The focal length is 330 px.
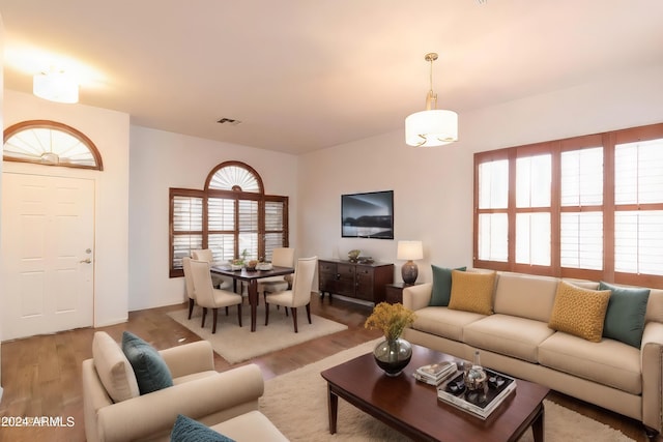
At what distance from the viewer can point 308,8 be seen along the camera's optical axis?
7.61ft

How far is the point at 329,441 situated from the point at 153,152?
5.11m

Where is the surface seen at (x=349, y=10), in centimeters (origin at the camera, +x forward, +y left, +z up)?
(233, -13, 151)

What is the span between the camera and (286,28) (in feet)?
8.40

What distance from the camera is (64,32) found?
105 inches

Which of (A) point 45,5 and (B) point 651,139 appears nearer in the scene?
(A) point 45,5

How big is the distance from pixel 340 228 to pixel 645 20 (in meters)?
4.74

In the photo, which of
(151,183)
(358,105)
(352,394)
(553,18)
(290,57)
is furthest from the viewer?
(151,183)

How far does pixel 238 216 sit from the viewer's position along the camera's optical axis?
6434mm

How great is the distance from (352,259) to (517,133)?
3046 mm

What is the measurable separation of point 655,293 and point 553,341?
3.19 ft

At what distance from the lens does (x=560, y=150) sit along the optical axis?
3637mm

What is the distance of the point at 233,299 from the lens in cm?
427

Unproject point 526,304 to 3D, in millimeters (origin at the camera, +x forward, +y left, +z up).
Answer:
(3281, -1968, -846)

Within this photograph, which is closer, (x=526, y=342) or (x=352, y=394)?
(x=352, y=394)

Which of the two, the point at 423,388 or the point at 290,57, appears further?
the point at 290,57

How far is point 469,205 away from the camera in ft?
14.5

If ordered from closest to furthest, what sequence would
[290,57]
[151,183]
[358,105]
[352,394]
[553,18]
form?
1. [352,394]
2. [553,18]
3. [290,57]
4. [358,105]
5. [151,183]

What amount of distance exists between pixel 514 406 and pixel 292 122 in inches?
171

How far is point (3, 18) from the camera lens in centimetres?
246

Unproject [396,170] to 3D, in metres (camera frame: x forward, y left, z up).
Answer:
(5.32, -1.06, 0.83)

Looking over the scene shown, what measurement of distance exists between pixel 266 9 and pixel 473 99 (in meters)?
2.77

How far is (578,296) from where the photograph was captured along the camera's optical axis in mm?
2770
